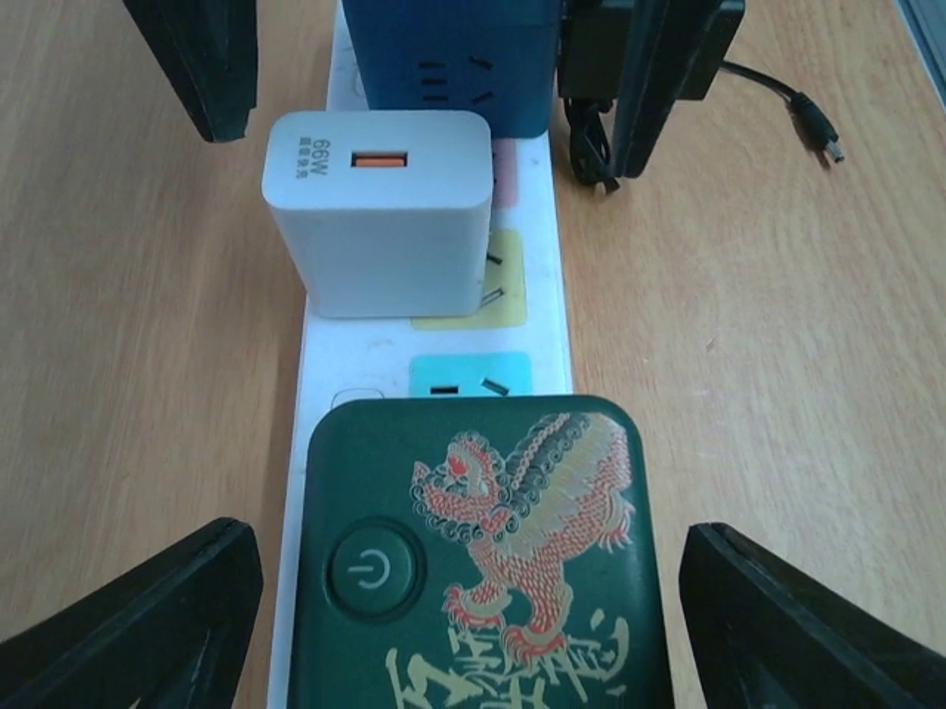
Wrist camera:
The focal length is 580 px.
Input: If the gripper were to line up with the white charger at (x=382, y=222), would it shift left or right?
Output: left
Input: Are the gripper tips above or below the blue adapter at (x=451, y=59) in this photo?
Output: below
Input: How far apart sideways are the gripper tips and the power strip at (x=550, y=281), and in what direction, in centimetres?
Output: 2.3 cm to the right
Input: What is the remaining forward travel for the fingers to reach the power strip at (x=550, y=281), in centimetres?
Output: 9.5 cm
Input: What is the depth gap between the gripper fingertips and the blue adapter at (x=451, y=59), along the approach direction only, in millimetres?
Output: 108 mm
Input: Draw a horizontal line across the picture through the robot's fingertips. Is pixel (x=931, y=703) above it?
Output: no
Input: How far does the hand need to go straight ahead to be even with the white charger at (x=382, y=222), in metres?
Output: 0.055 m
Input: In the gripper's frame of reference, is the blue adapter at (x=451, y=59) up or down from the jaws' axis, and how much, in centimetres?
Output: 7.5 cm up
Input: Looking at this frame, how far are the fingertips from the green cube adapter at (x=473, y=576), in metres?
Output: 0.010 m
